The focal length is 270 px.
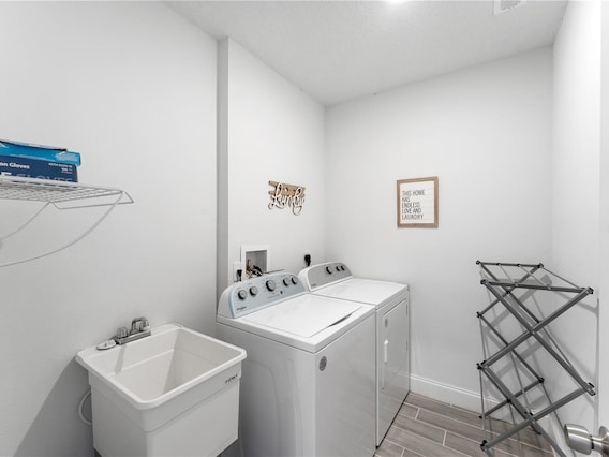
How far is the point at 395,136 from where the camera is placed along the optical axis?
2.35 metres

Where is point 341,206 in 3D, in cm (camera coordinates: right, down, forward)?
(36, -21, 265)

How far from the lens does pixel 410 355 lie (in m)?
2.26

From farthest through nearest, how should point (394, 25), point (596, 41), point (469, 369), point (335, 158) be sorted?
point (335, 158) > point (469, 369) > point (394, 25) > point (596, 41)

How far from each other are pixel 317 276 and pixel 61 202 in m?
1.59

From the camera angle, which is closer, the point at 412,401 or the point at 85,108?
the point at 85,108

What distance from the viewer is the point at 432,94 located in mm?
2191

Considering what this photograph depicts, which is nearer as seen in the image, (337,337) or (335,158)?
(337,337)

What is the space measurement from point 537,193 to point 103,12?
8.78 feet

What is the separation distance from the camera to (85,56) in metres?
1.19

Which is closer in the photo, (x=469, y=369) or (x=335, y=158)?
(x=469, y=369)

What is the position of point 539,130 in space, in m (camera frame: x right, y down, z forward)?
(1.58, -0.66, 1.83)

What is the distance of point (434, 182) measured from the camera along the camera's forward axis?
85.3 inches

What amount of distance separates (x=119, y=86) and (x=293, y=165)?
1.30 meters

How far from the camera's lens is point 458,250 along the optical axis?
209 centimetres

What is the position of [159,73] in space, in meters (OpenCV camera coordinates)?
(-0.78, -0.84, 1.47)

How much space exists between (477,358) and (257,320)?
1695mm

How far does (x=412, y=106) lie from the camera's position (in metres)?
2.27

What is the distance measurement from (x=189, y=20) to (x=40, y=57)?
0.86 m

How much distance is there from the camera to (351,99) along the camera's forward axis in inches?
102

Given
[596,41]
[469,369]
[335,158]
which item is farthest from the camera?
[335,158]

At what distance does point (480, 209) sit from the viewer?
201cm

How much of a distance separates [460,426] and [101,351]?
2218mm
